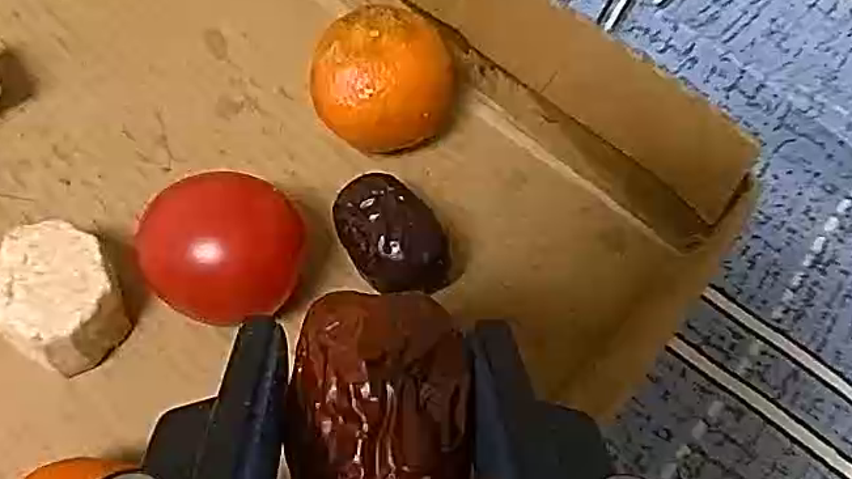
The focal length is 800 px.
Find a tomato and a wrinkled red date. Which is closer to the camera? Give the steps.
Tomato: at (221, 241), depth ≈ 14.2 cm
Wrinkled red date: at (381, 376), depth ≈ 10.3 cm
Depths: 10.3 < 14.2
Closer to the camera: wrinkled red date
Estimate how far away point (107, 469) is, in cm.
12.3
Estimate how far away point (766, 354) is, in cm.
15.1
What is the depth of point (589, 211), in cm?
17.1
